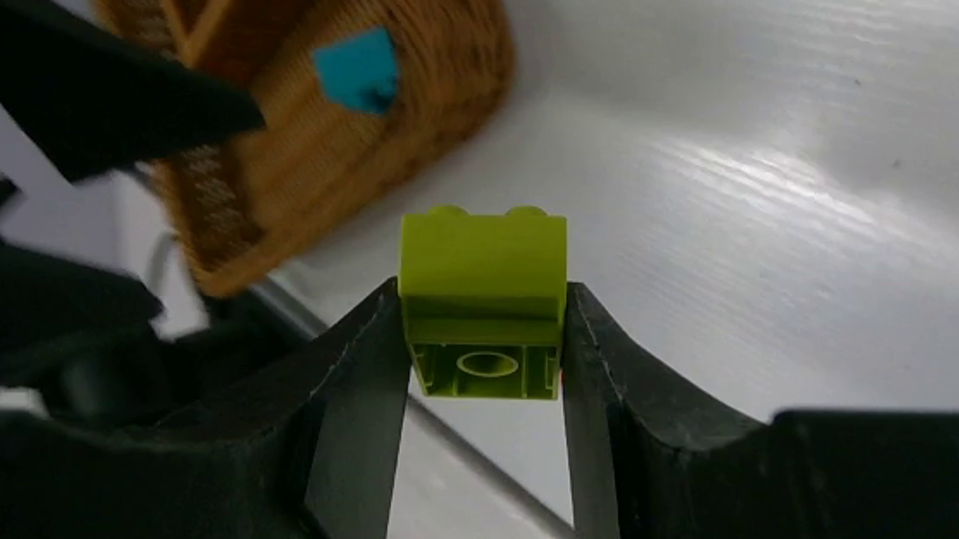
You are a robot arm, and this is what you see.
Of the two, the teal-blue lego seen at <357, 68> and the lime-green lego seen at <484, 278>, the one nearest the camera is the lime-green lego.
